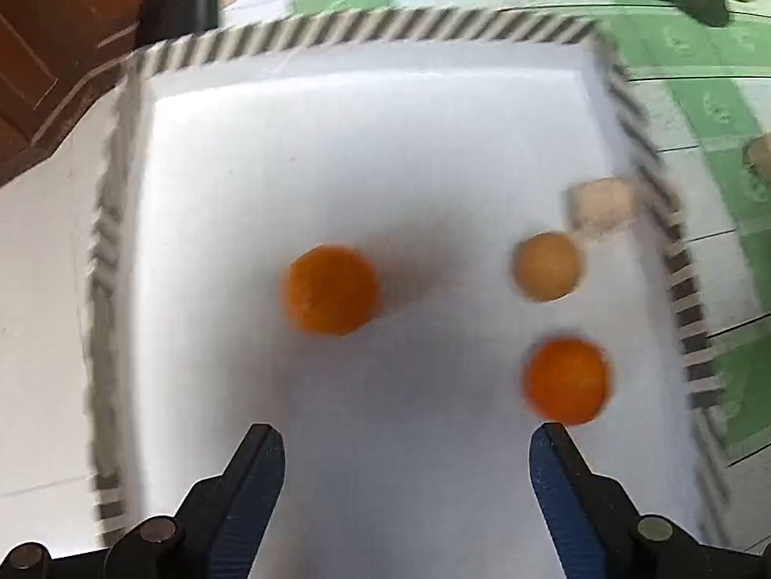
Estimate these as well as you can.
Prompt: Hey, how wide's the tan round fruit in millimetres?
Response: 29

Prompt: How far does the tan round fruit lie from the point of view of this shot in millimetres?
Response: 174

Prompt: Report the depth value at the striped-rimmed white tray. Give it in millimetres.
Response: 192

